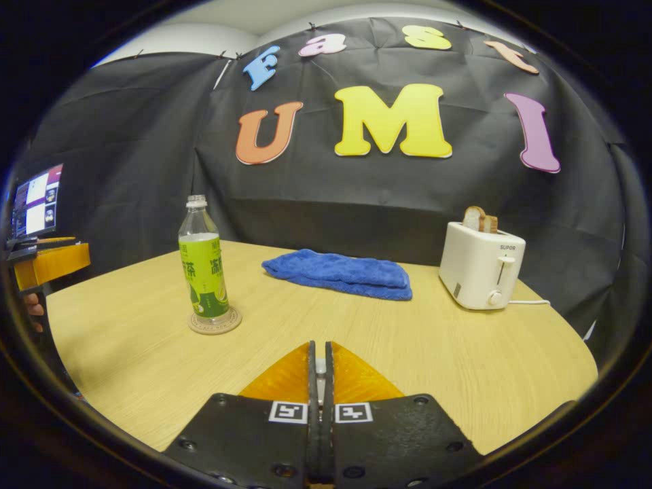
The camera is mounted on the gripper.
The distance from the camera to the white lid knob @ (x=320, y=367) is 107 millimetres.
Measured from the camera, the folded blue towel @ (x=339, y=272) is 499 millimetres away.
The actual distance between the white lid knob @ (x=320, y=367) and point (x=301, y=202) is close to 644 millimetres.
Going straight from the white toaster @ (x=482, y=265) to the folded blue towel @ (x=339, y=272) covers 313 millimetres.
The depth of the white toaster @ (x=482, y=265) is 310 millimetres.
